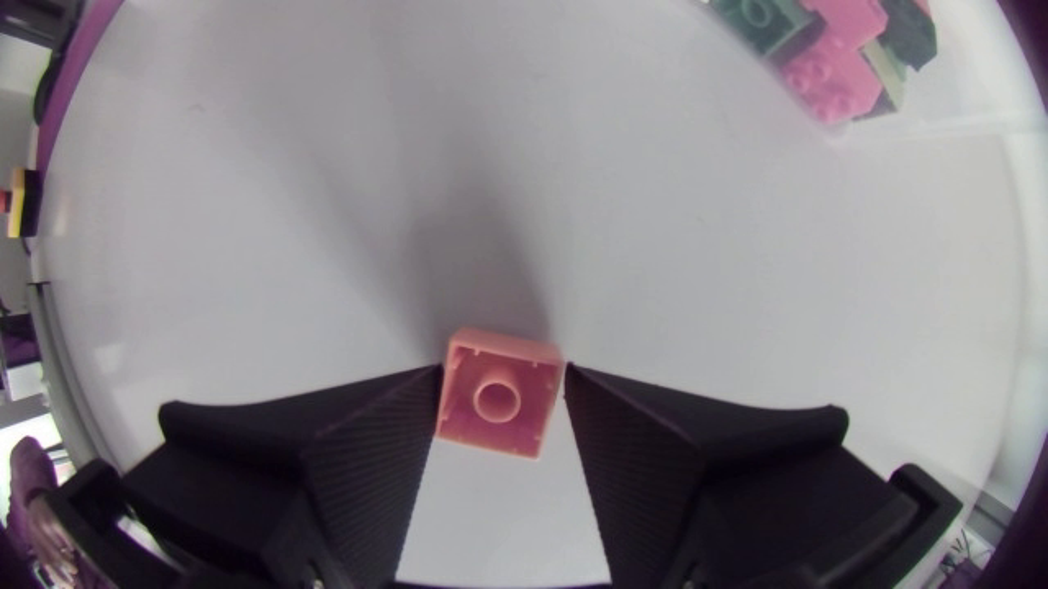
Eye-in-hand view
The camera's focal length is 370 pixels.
the pink brick at (503, 370) how wide
Answer:
36 mm
i need the depth for the pink brick at (503, 370)
Answer:
115 mm
